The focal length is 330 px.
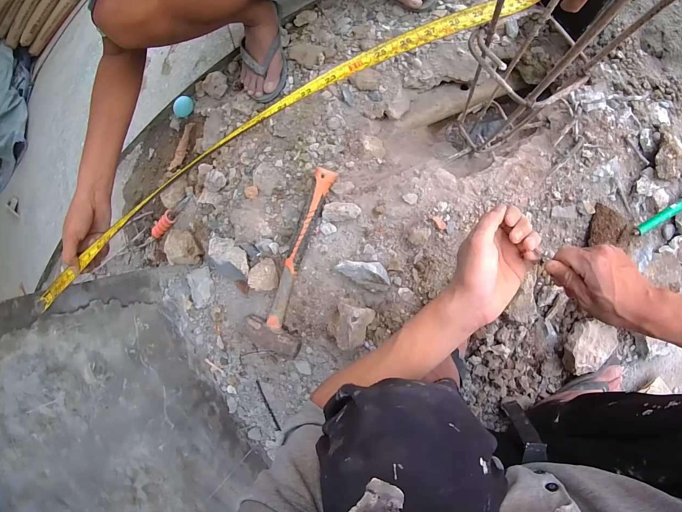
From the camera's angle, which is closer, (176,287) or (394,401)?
(394,401)

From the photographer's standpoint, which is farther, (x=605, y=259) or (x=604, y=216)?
(x=604, y=216)

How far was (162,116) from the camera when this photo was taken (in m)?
0.808

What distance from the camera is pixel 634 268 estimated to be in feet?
0.820

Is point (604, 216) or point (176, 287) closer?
point (604, 216)

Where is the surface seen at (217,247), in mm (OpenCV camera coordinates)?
(-263, -15, 668)

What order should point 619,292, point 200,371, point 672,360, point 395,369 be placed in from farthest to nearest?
point 200,371 > point 672,360 > point 395,369 > point 619,292

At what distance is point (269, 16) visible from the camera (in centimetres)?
55.9

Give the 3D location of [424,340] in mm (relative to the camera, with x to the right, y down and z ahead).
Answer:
(85, 89, 335)

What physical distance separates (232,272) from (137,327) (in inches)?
10.34

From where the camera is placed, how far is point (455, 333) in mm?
325

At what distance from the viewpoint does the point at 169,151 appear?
0.814 metres

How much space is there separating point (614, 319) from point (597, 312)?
0.070 feet

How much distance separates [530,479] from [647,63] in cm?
75.7

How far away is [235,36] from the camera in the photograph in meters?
0.685

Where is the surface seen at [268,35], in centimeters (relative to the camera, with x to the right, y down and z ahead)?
(-18.2, -45.8, 58.5)

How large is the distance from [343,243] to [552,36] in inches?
25.82

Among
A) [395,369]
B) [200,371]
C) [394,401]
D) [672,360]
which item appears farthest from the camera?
[200,371]

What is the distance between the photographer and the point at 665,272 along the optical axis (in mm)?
363

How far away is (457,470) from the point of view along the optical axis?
13.4 cm

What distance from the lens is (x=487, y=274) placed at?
0.980ft

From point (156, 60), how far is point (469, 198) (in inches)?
39.14

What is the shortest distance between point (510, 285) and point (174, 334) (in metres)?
0.721
